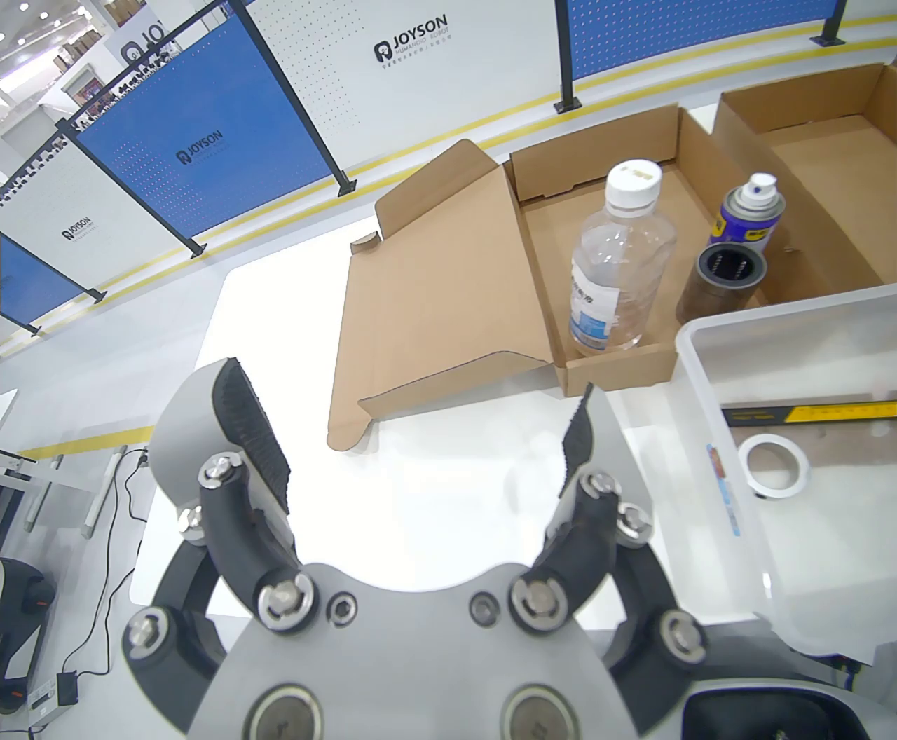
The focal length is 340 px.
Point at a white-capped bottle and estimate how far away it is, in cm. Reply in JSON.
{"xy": [627, 242], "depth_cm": 21.9}
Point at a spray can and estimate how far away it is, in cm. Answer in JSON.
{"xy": [752, 209], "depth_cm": 24.7}
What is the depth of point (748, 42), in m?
1.628
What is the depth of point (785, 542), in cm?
22.4
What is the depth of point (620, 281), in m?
0.235
